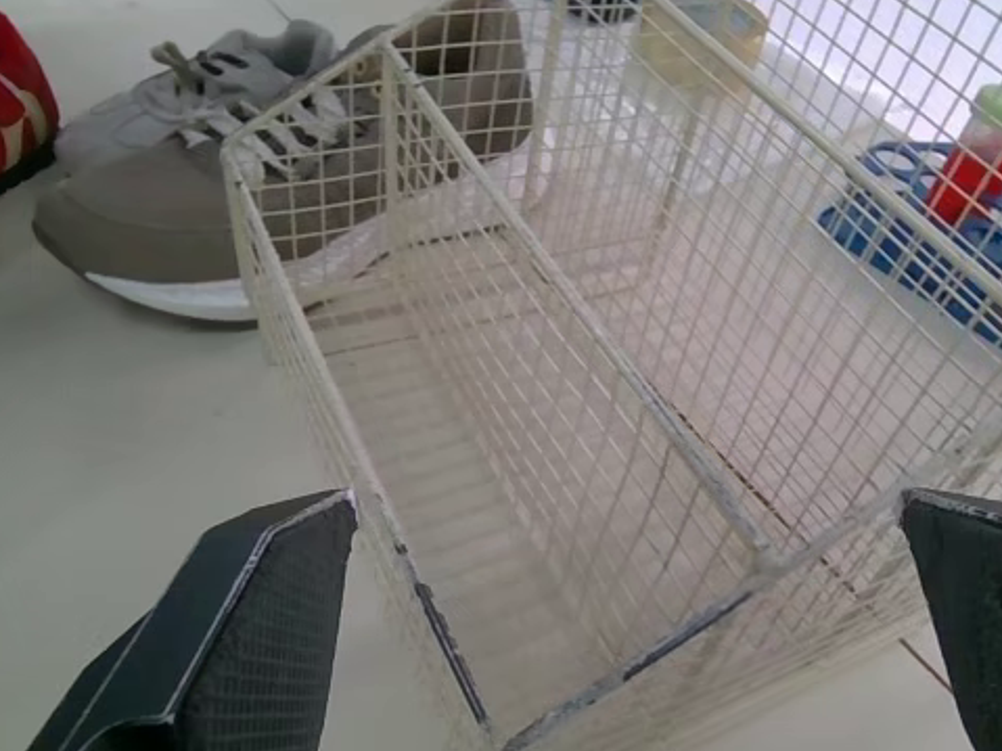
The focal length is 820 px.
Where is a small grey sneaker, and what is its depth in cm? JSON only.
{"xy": [243, 65], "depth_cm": 41.5}
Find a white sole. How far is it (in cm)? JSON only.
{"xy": [316, 275], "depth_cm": 38.4}
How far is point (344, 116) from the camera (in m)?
0.376
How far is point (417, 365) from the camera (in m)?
0.387
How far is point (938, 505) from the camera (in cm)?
9.4
